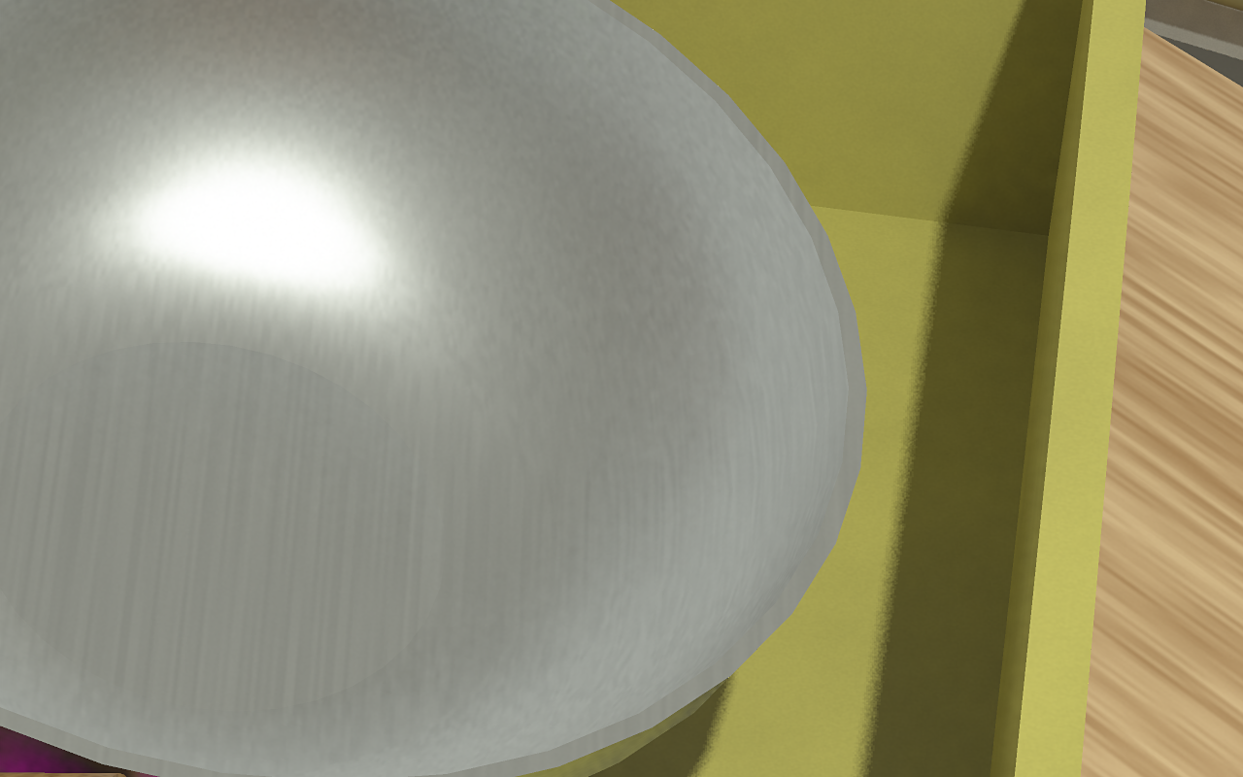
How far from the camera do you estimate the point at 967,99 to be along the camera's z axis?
2.745 feet

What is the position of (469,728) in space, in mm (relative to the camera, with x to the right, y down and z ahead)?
(-24, 54, 663)

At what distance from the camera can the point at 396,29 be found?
72.0 centimetres

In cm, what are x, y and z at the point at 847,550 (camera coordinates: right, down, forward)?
(4.2, 3.0, 77.7)

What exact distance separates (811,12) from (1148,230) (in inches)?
3.54

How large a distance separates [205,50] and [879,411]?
16.4 cm

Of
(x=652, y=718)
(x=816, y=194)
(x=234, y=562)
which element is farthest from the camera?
(x=816, y=194)

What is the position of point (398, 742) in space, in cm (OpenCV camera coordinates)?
(-3.5, 5.6, 66.3)

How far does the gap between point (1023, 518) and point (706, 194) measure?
87 millimetres

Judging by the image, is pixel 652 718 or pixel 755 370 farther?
pixel 755 370

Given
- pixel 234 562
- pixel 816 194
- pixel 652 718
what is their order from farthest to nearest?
pixel 816 194
pixel 234 562
pixel 652 718

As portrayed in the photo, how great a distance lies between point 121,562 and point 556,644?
7.2cm

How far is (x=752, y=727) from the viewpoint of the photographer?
29.09 inches

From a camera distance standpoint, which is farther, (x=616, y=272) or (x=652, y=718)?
(x=616, y=272)

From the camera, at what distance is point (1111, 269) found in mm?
655

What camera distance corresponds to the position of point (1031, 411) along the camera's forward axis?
0.787 m

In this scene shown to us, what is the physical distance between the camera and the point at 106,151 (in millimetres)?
716

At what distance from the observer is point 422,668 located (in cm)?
67.6

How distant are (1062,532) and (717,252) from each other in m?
0.115

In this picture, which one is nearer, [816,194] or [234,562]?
[234,562]

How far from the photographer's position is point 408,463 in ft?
2.316

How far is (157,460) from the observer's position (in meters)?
0.694

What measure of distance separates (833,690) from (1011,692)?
9.9 centimetres
